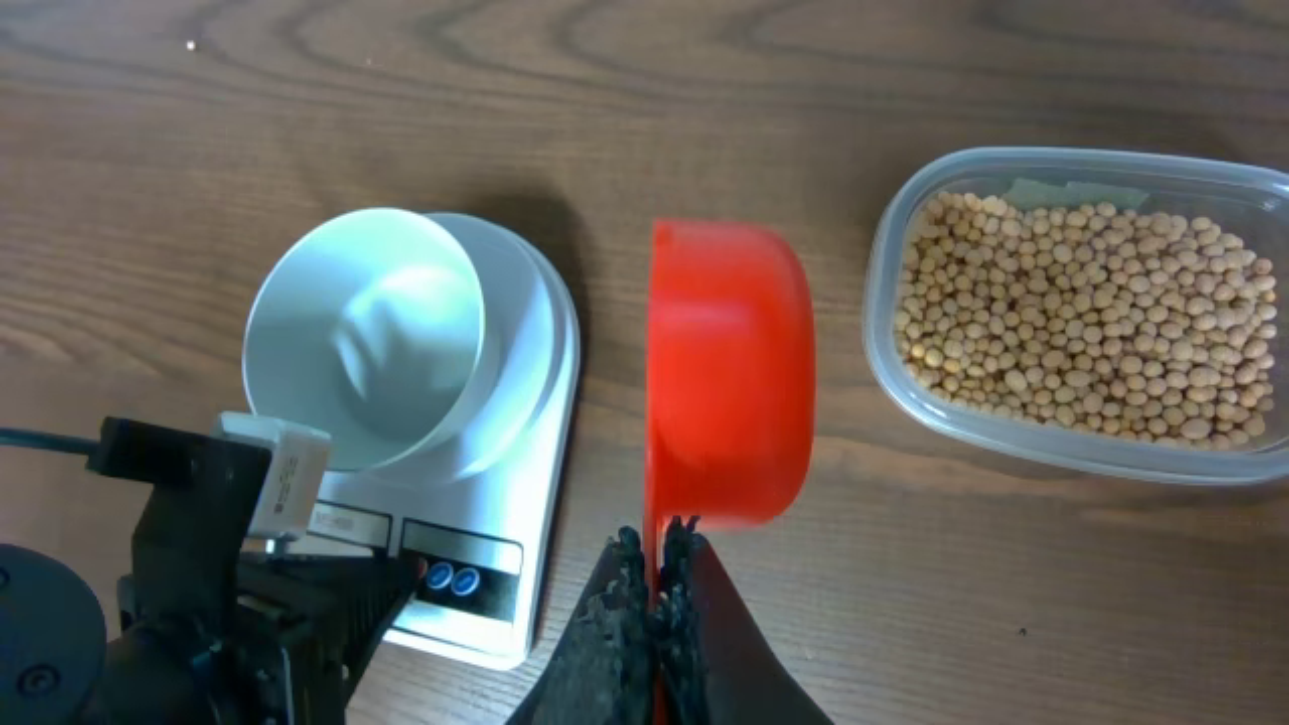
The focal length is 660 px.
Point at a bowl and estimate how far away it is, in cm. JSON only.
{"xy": [1193, 188], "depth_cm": 24.5}
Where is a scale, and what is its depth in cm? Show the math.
Position in the image: (454, 506)
Edges: (390, 641), (549, 262)
Span in pixels = √((549 − 390)² + (641 − 262)²) = 411 px
True span ≈ 20.7 cm
Depth = focal length × true span ÷ span in pixels = 660 × 20.7 ÷ 411 = 33.2 cm
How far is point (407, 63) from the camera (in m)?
0.421
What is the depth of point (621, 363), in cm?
34.7
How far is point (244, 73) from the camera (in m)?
0.448
